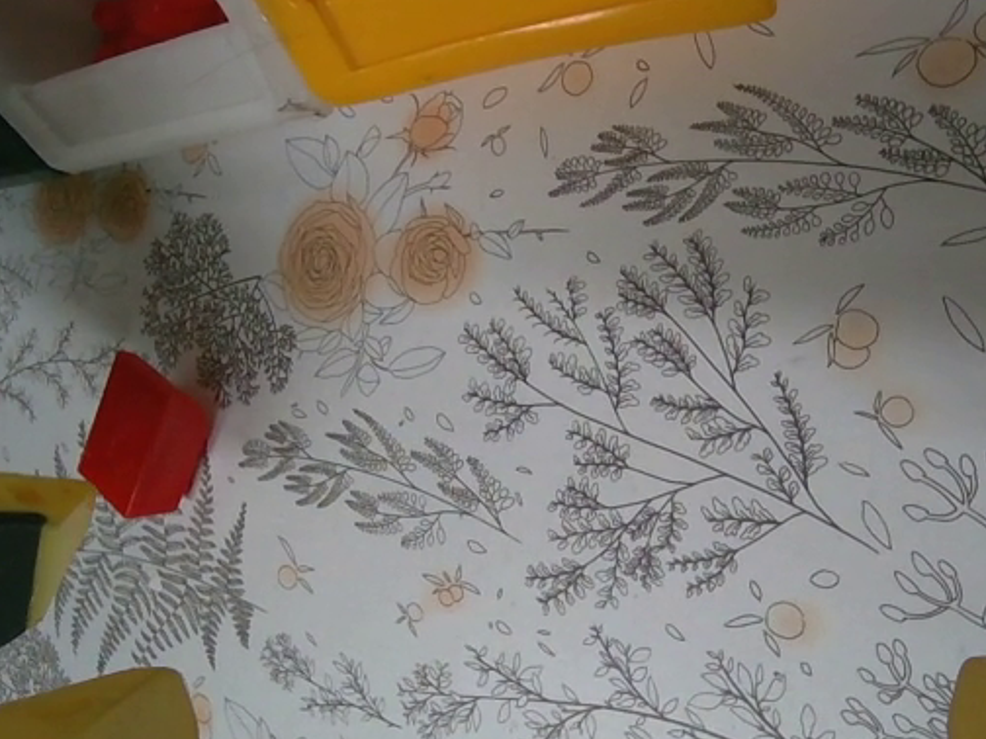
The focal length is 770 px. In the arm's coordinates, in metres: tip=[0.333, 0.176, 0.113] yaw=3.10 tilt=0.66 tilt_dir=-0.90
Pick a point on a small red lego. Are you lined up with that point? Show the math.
Small red lego: pixel (151, 429)
Going straight down, the gripper lands at: (759, 571)
Error right in the image: about -0.191 m
Error up in the image: about 0.039 m
Image right, in the arm's axes = (cos(yaw), sin(yaw)) = (cos(3.10), sin(3.10)) = (-0.999, 0.042)
Image up, in the arm's axes = (-sin(yaw), cos(yaw)) = (-0.042, -0.999)
Move = error right * image right + error up * image up = -0.191 * (-0.999, 0.042) + 0.039 * (-0.042, -0.999) = (0.189, -0.047) m
Target = tip + move = (0.333, 0.176) + (0.189, -0.047) = (0.522, 0.129) m
Length of the move = sqrt(0.189^2 + (-0.047)^2) = 0.195 m
Lined up (within 0.02 m)? 0.195 >= 0.02, so no
